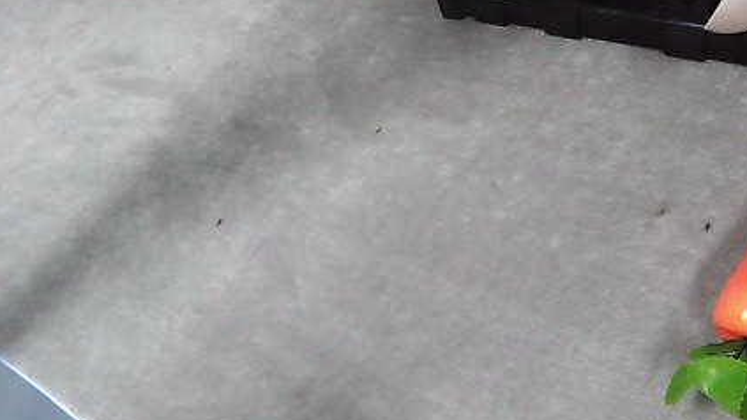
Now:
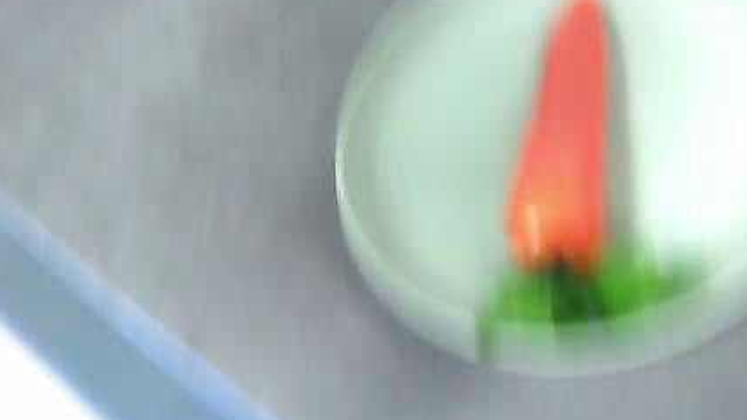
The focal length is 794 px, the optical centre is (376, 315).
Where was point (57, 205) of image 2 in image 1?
[35, 353]
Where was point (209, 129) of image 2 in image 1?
[159, 283]
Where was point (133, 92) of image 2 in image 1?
[100, 262]
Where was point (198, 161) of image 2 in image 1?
[150, 307]
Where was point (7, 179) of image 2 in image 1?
out of view
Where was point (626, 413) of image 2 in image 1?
out of view
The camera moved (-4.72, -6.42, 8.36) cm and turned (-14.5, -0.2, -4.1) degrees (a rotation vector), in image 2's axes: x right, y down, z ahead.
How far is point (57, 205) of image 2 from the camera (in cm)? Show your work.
Match in image 1: (35, 353)
Lens distortion: small
With the camera's turn undone = (35, 353) rotated by (14.5, 0.2, 4.1) degrees = (36, 125)
Disparity in y = 125 - 205 = -80 px
Pixels from centre = 125 - 315 = -190 px
Depth = (focal length · move down - pixels from centre · move ahead) / disparity = (794 · (-6.42) - (-190) · 8.36) / (-80) = (-5097.48 - (-1588.4)) / (-80) = -3509.08 / (-80) = 43.9 cm
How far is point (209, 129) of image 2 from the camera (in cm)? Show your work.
Match in image 1: (159, 283)
Lens distortion: small
With the camera's turn undone = (159, 283) rotated by (14.5, 0.2, 4.1) degrees = (162, 59)
Disparity in y = 59 - 129 = -70 px
Pixels from centre = 59 - 315 = -256 px
Depth = (focal length · move down - pixels from centre · move ahead) / disparity = (794 · (-6.42) - (-256) · 8.36) / (-70) = (-5097.48 - (-2140.16)) / (-70) = -2957.32 / (-70) = 42.2 cm
